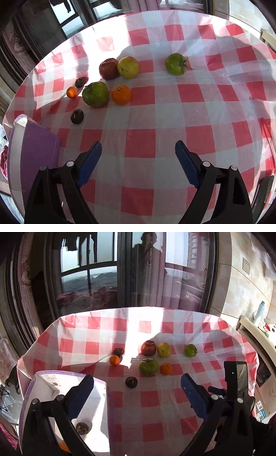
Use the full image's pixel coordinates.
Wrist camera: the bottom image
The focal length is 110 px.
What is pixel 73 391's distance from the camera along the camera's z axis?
0.238 ft

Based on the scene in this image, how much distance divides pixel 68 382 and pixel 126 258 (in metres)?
0.569

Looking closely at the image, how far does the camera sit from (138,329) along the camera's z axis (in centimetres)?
45.2

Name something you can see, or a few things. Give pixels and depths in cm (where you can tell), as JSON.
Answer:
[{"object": "bottle", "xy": [257, 314]}, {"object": "dark brown fruit", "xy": [82, 428], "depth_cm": 18.8}]

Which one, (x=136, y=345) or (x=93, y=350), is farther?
(x=136, y=345)

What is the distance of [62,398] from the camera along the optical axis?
0.061m

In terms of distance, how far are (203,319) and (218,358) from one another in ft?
0.698

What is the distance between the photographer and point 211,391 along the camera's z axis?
231 mm

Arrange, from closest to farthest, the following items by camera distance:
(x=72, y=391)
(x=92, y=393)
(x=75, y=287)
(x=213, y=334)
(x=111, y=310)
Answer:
(x=72, y=391)
(x=92, y=393)
(x=111, y=310)
(x=213, y=334)
(x=75, y=287)

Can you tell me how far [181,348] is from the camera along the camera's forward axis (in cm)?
47.8

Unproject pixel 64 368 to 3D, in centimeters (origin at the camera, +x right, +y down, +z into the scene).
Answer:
(-27.1, 8.2, 32.0)

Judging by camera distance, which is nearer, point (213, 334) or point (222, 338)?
point (222, 338)

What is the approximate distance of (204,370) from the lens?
0.380 m

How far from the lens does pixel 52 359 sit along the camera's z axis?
0.297 m

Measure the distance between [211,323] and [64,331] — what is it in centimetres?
70.4

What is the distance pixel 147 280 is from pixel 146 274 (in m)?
0.041

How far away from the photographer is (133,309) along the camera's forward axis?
0.415m

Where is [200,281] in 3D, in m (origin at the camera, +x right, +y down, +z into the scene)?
(0.422, -0.428, 0.526)
